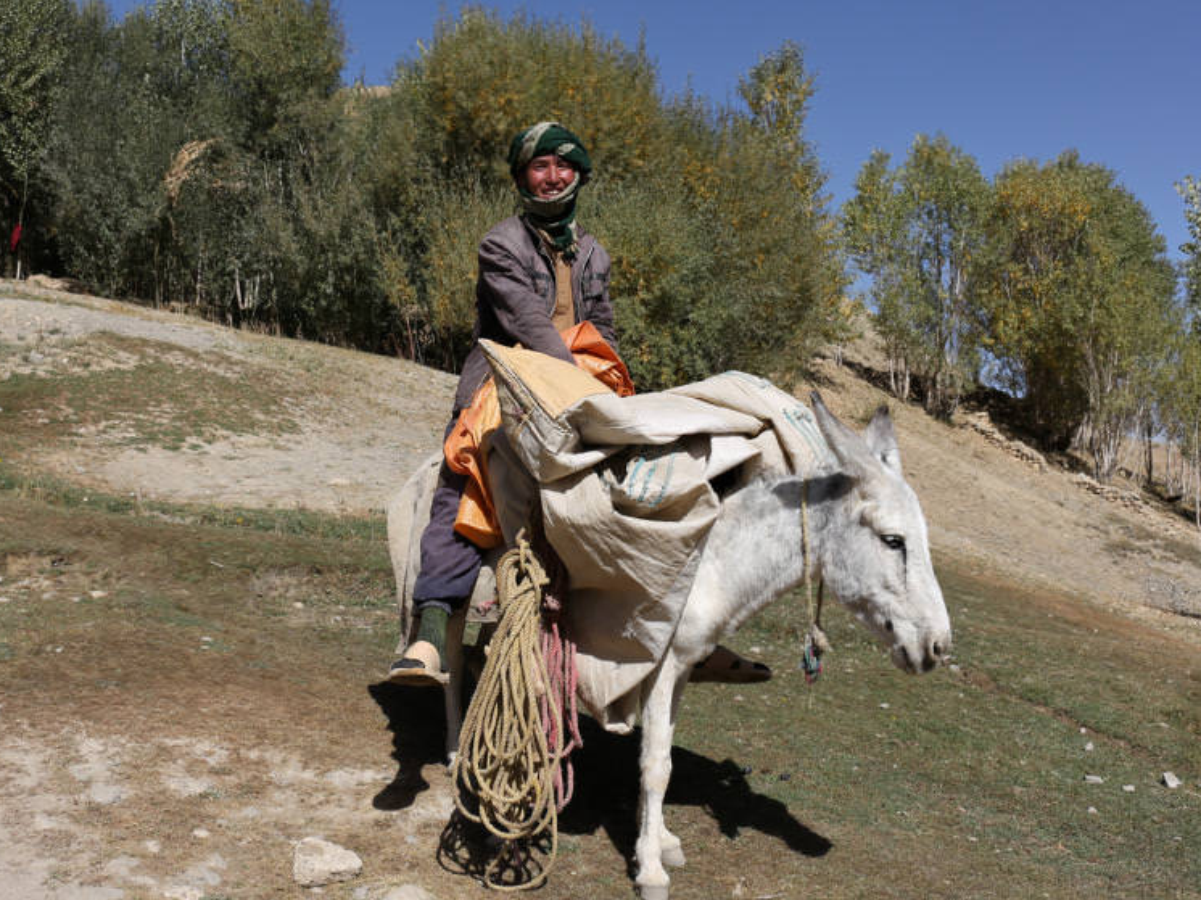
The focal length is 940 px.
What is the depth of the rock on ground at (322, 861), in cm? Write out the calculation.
Opposite edges: (292, 862), (362, 862)
Actual span ≈ 28.9 cm
Apparent span = 362 - 292 = 70 px
Distance from the camera = focal length × actual span / apparent span = 940 × 28.9 / 70 = 388.1 cm
